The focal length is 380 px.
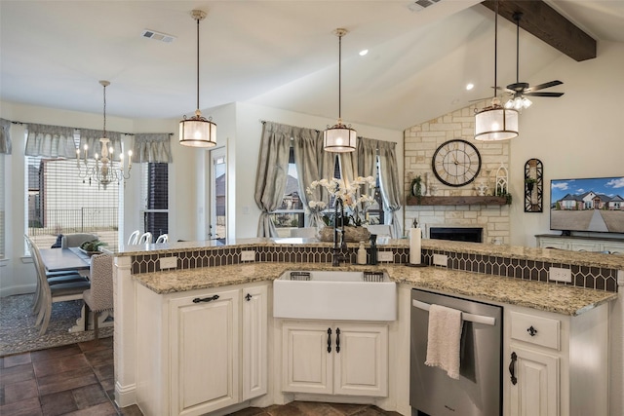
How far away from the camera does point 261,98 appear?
17.3ft

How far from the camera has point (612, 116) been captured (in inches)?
232

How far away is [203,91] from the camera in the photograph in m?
4.64

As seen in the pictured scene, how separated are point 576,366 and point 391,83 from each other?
4.61 meters

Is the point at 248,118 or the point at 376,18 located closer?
the point at 376,18

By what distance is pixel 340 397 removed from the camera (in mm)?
2535

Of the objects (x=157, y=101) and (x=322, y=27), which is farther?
(x=157, y=101)

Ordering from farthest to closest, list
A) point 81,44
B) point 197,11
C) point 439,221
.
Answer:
point 439,221, point 81,44, point 197,11

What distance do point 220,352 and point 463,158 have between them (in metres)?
6.39

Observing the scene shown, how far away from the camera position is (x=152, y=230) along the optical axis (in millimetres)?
6230

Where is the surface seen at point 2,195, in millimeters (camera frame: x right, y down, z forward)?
(-4253, -174, 5156)

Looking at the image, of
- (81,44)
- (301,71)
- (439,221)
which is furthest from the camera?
(439,221)

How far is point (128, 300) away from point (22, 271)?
4.10 m

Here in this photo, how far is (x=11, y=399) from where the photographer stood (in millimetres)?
2570

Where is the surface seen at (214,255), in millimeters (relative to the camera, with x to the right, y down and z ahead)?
(-744, 366, 2879)

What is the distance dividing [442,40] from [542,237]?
3.84m

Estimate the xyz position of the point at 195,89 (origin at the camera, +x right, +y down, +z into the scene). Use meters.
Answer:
(-1.43, -1.46, 4.60)

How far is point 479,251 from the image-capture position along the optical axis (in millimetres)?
2539

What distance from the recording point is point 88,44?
10.7ft

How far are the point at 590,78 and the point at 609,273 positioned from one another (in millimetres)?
5632

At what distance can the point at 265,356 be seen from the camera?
8.11 ft

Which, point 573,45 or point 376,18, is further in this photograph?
point 573,45

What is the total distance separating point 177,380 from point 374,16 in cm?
291
